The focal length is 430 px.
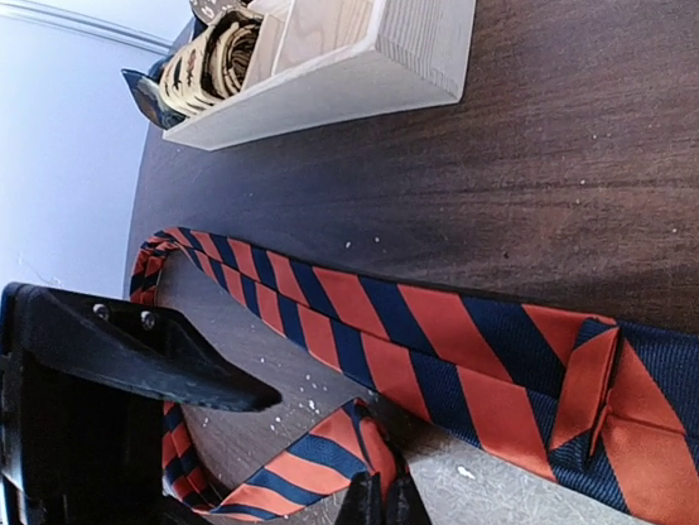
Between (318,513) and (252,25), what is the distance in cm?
31.3

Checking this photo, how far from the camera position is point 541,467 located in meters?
0.116

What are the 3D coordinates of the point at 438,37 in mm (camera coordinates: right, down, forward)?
(36, -94, 158)

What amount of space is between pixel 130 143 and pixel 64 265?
0.873 feet

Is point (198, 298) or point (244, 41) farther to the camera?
point (198, 298)

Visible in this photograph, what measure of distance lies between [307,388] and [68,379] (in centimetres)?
13.9

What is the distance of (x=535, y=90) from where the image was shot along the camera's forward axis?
14.5 centimetres

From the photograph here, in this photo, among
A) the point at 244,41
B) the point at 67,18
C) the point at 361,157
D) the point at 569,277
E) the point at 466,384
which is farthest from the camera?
the point at 67,18

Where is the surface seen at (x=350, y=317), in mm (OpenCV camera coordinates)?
(0, 27, 209)

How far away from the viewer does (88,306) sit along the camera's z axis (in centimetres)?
11.6

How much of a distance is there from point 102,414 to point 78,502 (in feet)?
0.113

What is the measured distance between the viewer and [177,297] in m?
0.437

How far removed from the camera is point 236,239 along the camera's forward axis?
1.084ft

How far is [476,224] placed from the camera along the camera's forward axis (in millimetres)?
161

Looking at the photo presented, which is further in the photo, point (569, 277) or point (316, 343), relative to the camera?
point (316, 343)

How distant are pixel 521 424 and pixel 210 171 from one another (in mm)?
368

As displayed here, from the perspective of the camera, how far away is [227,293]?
0.332 meters

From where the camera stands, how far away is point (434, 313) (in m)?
0.167

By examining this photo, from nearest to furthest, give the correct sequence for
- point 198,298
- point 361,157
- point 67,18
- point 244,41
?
point 361,157 → point 244,41 → point 198,298 → point 67,18

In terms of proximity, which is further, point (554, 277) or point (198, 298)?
point (198, 298)

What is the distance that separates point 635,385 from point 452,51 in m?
0.147

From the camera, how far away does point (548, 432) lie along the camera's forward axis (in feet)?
0.386

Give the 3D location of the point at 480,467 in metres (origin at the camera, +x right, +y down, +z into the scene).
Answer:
(0.049, 0.078, 0.145)
